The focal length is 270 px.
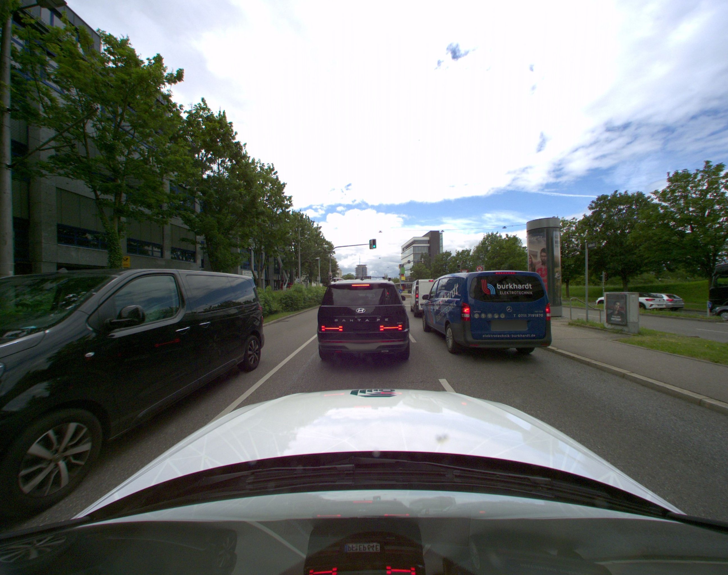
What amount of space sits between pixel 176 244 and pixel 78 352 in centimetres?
2387

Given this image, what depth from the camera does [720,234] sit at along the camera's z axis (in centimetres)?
1928

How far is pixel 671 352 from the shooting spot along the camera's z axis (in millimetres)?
5551

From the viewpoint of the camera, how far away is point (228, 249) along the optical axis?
1970cm

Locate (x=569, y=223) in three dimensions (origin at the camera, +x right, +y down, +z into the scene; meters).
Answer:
(25.23, -7.74, 34.23)

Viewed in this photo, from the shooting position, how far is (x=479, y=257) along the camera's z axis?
6571 cm

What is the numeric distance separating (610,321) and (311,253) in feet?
133

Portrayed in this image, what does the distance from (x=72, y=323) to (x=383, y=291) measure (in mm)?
3969

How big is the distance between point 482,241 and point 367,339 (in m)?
63.6

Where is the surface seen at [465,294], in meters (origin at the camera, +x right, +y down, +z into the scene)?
(1.97, 0.17, 5.56)

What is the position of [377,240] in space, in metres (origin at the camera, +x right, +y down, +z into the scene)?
(0.81, -4.62, 27.96)

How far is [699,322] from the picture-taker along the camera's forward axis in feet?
50.8

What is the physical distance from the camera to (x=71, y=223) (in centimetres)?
1411

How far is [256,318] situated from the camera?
555 centimetres

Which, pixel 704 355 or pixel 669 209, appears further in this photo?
pixel 669 209

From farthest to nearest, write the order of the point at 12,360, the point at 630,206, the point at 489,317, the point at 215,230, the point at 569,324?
the point at 630,206 → the point at 215,230 → the point at 569,324 → the point at 489,317 → the point at 12,360

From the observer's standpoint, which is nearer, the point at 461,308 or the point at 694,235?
the point at 461,308

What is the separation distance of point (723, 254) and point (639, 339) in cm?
2694

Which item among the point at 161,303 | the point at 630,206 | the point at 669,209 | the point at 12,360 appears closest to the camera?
the point at 12,360

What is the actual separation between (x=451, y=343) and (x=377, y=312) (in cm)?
224

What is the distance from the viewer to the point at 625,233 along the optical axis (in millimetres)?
30664

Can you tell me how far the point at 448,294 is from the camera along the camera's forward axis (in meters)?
6.60

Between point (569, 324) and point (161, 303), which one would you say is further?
point (569, 324)
